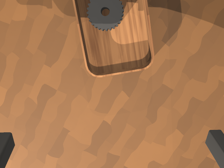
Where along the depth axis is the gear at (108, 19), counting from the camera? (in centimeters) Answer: 29 cm
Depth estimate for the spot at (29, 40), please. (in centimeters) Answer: 33 cm
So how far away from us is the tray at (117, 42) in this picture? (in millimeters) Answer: 322 mm
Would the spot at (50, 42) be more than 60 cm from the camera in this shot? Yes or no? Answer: no
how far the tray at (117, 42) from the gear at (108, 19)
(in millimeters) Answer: 40 mm
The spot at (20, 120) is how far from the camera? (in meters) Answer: 0.35 m
